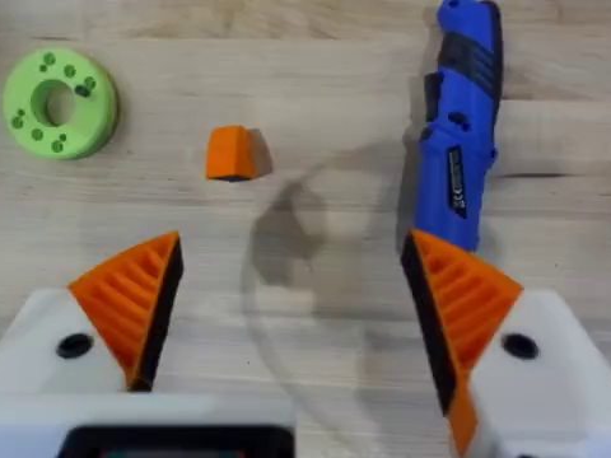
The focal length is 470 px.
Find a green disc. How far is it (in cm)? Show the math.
Position in the image: (55, 68)
Opposite edges: (3, 103), (116, 103)
Apparent span = 116 − 3 = 113 px
Physical span ≈ 9.0 cm
Distance from the camera = focal length × physical span ÷ apparent span = 470 × 9.0 ÷ 113 = 37.4 cm
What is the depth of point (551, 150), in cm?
35.9
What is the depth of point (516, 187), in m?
0.36
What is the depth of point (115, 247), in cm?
39.3
